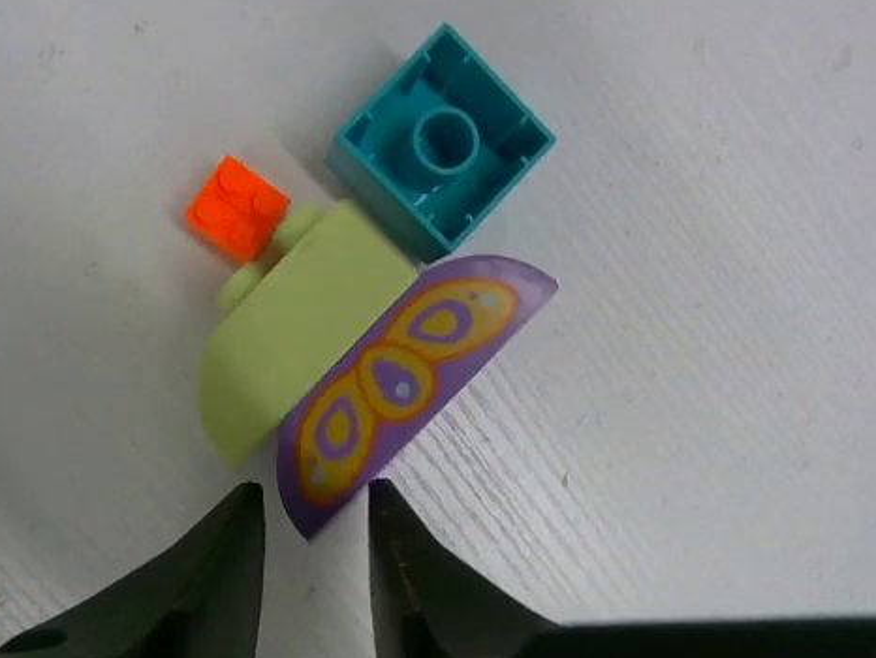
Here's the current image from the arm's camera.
Query: After img = np.fliplr(img), which side of the lime wedge is the teal brick at (x=446, y=140) on, right or left?
Result: left
Query: If I crop a thin strip at a time from the left side, which of the teal brick at (x=446, y=140) or the small orange brick at (x=239, y=202) stays in the picture longer?
Result: the teal brick
Query: After mirroring the image top-to-bottom, is the lime wedge on the left or right side?
Result: left
Query: Suppose the photo is turned upside down. Does the small orange brick at (x=239, y=202) end up nearer the top than the lime wedge?
Result: no
